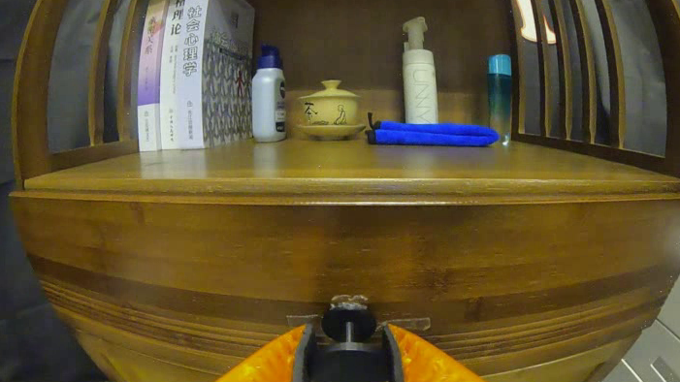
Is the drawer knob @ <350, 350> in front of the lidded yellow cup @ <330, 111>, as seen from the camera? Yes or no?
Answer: yes
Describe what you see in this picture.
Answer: A wooden shelf with slatted sides holds some books, a few bottles, a lidded teacup and something blue and folded. Below the shelf top is a broad wooden front. Black and orange parts of a gripper show at the bottom edge.
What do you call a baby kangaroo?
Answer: A joey
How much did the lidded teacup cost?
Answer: Can't tell from the photo.
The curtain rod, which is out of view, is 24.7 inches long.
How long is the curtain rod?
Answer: 24.7 inches
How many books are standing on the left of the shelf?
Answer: There are three books standing there.
